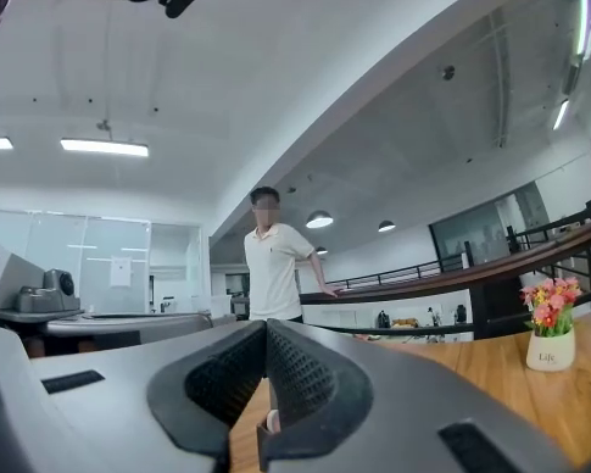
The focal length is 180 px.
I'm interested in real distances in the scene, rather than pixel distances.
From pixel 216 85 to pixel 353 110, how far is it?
91.60 inches

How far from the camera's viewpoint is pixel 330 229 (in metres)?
8.577

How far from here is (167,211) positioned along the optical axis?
3259 millimetres

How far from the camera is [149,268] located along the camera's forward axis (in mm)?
2768

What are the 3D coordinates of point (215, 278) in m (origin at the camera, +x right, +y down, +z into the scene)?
(-2.996, 1.633, 6.442)

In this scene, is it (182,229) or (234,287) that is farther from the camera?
(234,287)

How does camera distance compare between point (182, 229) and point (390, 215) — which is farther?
point (390, 215)

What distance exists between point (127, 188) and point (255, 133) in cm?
303.0

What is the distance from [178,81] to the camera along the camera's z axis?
1.885 m

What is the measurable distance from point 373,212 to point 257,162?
638.5 cm

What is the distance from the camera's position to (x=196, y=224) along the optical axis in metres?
3.599

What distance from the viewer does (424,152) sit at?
416.5cm

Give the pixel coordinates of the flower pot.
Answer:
[548,332]

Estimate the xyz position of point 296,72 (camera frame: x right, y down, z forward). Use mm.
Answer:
(82, -1766, 1590)

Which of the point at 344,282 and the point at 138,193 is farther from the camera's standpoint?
the point at 344,282

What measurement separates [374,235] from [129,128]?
8433 mm

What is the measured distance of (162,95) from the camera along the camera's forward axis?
1990 millimetres

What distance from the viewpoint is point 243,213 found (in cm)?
286.5
